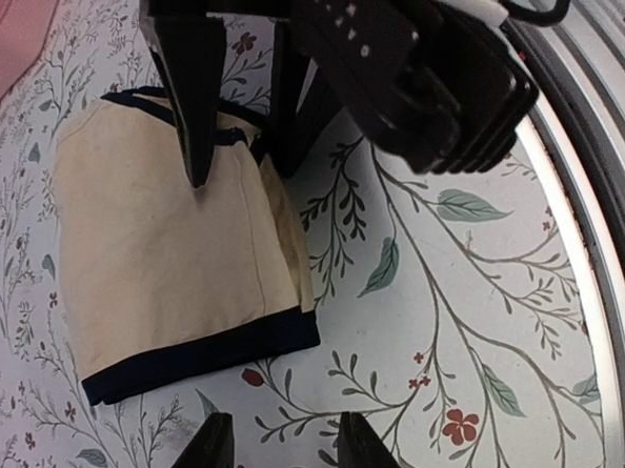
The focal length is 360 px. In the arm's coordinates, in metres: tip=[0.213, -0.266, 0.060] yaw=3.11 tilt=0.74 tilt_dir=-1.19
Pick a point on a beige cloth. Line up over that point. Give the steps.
Beige cloth: at (167, 263)
Spot straight below the gripper: (333, 393)
Gap right in the picture ≈ -0.082 m
Gap up in the picture ≈ 0.060 m
Picture right, in the arm's axes = (cos(yaw), sin(yaw)) = (cos(3.11), sin(3.11)) = (-1.000, 0.032)
Picture up, in the arm's axes = (-sin(yaw), cos(yaw)) = (-0.032, -1.000)
Move = gap right × picture right + gap up × picture up = -0.082 × (-1.000, 0.032) + 0.060 × (-0.032, -1.000) = (0.080, -0.063) m
New position = tip + move = (0.213, -0.266) + (0.080, -0.063) = (0.293, -0.329) m
Length of the move = √(0.080² + (-0.063)²) = 0.102 m
Lined up to begin with (within 0.02 m)? 0.102 ≥ 0.02, so no
